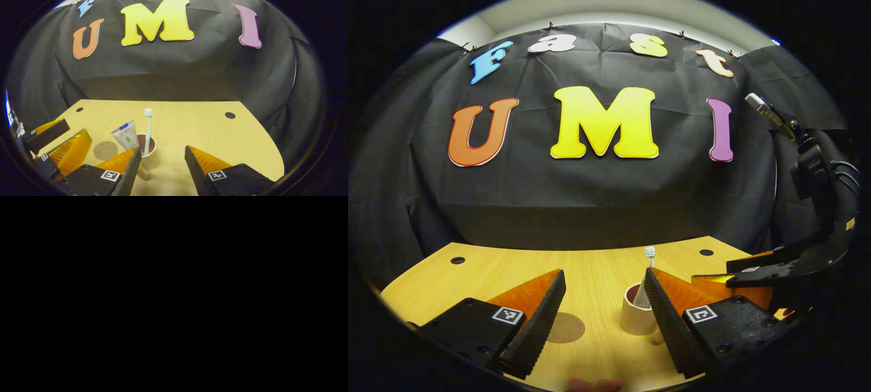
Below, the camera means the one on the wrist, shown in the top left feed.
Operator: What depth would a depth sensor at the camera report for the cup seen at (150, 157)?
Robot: 181 mm.
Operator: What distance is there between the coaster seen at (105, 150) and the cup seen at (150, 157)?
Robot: 191 mm.
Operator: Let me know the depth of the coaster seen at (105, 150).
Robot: 252 mm.
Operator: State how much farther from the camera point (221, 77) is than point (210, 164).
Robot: 393 mm.
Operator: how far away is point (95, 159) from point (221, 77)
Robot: 630 mm.
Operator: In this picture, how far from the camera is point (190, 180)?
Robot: 184 mm.
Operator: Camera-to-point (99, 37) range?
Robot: 404 mm.
